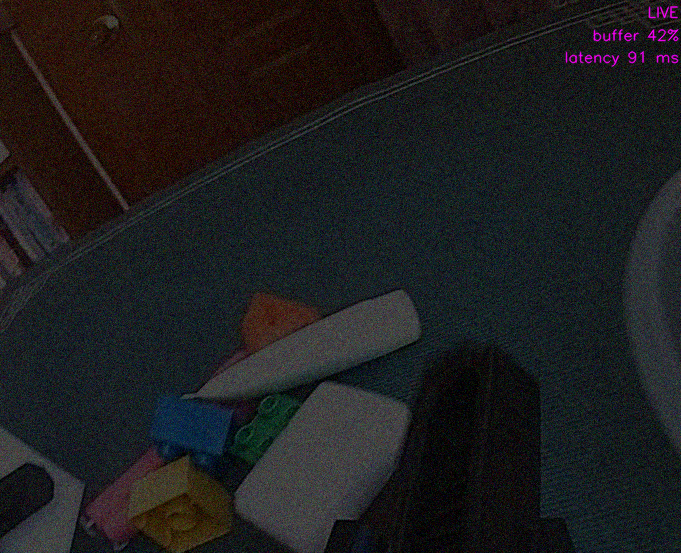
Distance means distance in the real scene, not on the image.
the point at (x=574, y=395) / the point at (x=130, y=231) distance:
497 mm
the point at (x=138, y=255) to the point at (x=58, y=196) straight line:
930 mm
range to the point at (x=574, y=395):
212 mm
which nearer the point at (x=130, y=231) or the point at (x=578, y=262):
the point at (x=578, y=262)
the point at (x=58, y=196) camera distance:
1338 mm
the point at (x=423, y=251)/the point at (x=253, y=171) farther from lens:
the point at (x=253, y=171)
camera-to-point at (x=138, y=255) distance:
542 mm
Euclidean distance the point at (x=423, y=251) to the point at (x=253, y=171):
268 mm
